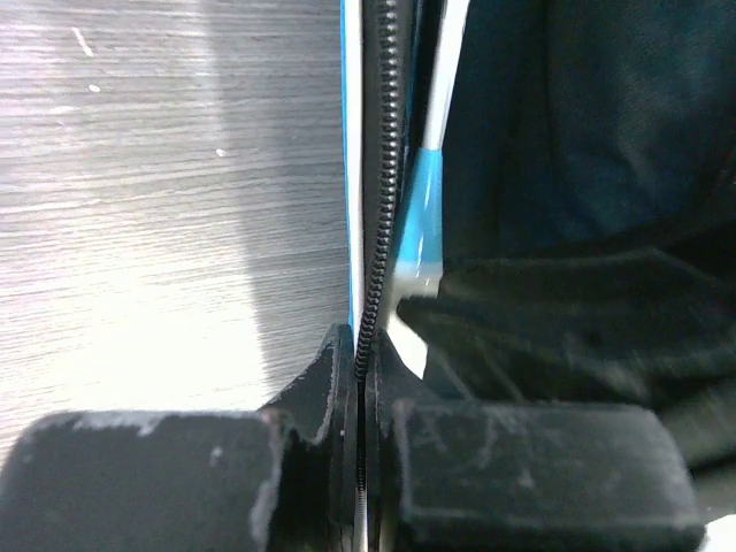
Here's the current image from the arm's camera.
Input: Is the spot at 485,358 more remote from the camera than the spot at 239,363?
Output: No
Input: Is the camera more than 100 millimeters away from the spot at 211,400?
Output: Yes
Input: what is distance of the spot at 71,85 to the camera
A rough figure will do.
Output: 187 millimeters
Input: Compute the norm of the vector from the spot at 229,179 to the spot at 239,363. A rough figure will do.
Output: 99 millimeters
